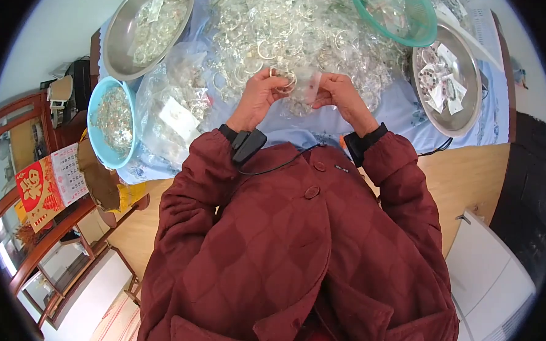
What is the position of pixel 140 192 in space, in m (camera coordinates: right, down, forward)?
(-0.825, 0.138, 0.956)

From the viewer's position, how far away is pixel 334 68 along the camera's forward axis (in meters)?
0.395

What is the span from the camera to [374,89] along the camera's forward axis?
42.0 cm

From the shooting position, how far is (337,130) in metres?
0.497

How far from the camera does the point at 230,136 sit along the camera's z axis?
324mm

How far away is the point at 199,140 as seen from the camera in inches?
12.49

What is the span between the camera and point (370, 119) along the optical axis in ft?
0.951

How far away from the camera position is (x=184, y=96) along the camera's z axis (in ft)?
1.496

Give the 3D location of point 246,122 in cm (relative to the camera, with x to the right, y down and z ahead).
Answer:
(-4.8, -8.7, 33.1)

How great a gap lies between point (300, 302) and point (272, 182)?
20.4 centimetres

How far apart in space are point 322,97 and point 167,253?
0.380m

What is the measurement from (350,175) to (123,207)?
1.206 m

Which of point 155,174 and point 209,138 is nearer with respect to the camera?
point 209,138

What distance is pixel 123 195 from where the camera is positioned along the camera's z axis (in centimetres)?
81.1

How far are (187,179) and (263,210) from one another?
169 mm

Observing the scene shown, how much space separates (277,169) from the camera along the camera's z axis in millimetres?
315

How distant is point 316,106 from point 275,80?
98 mm

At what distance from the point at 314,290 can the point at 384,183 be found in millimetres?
245

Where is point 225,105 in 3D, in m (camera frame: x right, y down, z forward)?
(-0.132, -0.180, 0.490)
